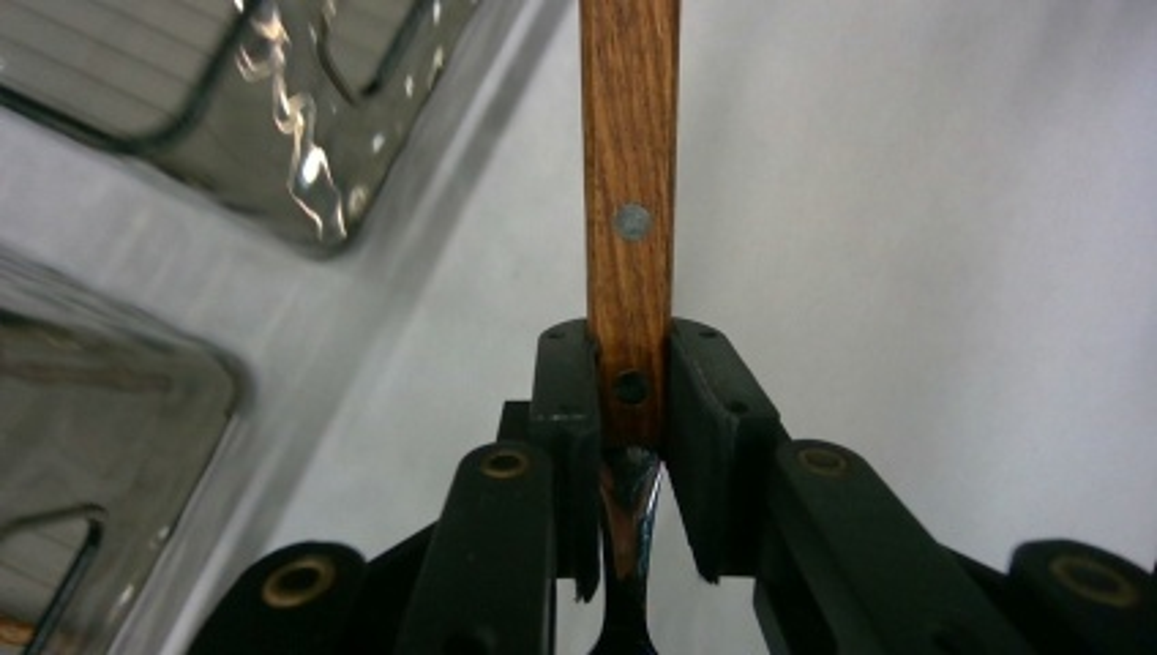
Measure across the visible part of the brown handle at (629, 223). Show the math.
Real span ≈ 1.2 cm
Opposite edges: (588, 223), (672, 223)
Apparent span = 672 - 588 = 84 px
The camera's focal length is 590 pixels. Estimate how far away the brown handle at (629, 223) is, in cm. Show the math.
Depth = focal length * real span / apparent span = 590 * 1.2 / 84 = 8.4 cm
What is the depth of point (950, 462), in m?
0.16
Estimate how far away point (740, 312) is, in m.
0.17
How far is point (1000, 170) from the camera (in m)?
0.17
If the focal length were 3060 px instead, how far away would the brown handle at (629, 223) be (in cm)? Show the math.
Depth = focal length * real span / apparent span = 3060 * 1.2 / 84 = 43.7 cm
